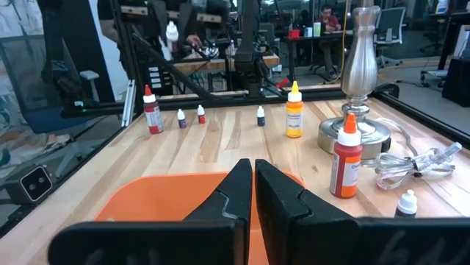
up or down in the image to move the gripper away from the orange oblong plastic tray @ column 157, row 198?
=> Up.
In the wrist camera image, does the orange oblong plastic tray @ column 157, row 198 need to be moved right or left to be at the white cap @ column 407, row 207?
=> Right.
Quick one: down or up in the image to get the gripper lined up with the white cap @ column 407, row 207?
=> Down.
